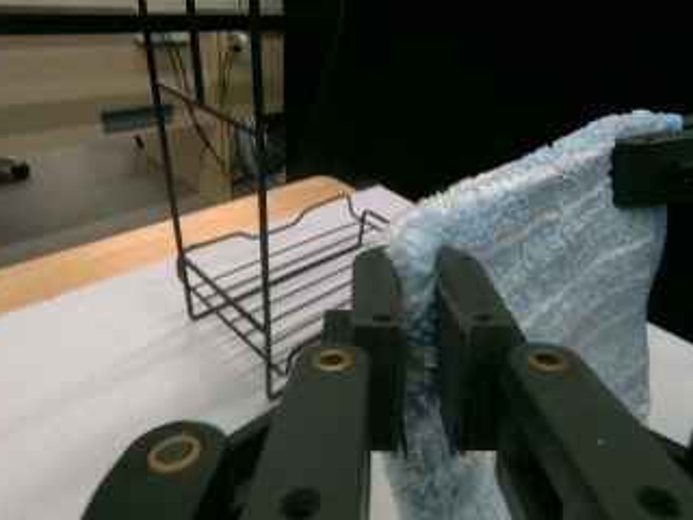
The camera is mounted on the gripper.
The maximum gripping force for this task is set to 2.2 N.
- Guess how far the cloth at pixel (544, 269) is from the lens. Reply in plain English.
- The photo places the cloth at pixel (544, 269) at a depth of 0.140 m.
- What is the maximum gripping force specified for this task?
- The maximum gripping force is 2.2 N.
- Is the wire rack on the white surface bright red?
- No, it is black.
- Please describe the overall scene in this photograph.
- A black gripper holds a fluffy light blue and white cloth above a white surface, while another dark gripping part holds the cloth at its upper right. A black wire rack stands on the surface behind it. The background contains a wood-toned edge, some cables, and a large dark area.
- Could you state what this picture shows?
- The picture shows a robotic gripper grasping a fluffy blue and white cloth near a black wire rack on a white surface.
